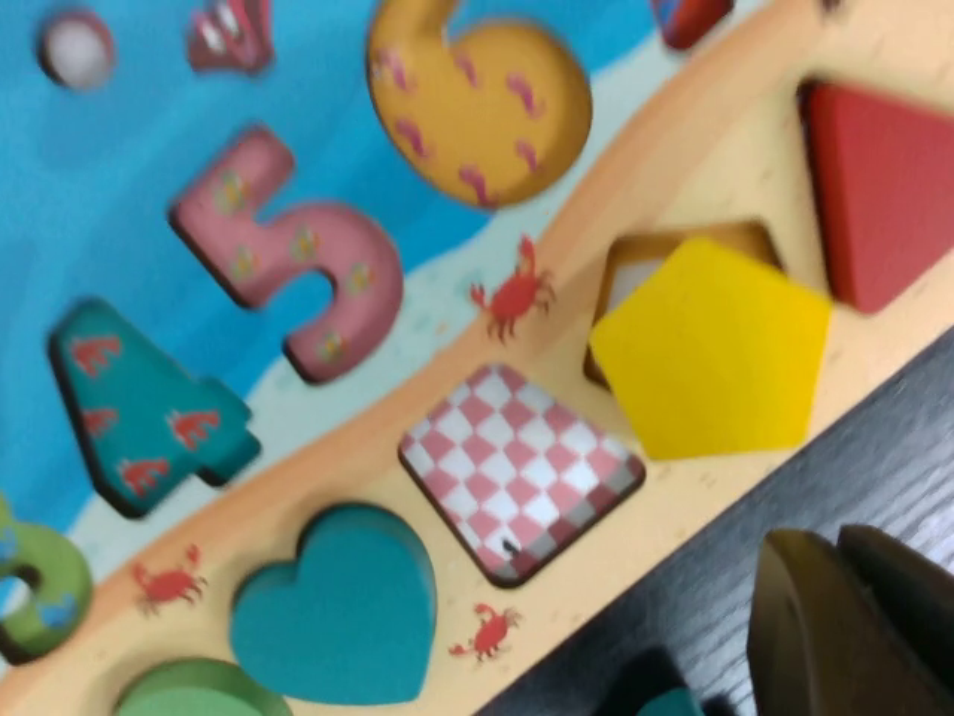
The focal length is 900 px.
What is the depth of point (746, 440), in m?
0.127
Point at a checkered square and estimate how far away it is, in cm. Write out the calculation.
Location: (515, 469)
Edge pixels: (457, 389), (578, 535)
Size in pixels = sqrt((578 - 457)**2 + (535 - 389)**2) = 190 px
True size ~ 3.2 cm
Distance from the camera = focal length * true size / size in pixels = 900 * 3.2 / 190 = 15.2 cm
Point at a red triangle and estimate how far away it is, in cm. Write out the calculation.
Location: (880, 149)
Edge pixels: (879, 96), (879, 308)
Size in pixels = 308 - 96 = 212 px
True size ~ 3.0 cm
Distance from the camera = focal length * true size / size in pixels = 900 * 3.0 / 212 = 12.7 cm
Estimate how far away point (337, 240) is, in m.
0.138
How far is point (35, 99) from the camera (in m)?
0.134
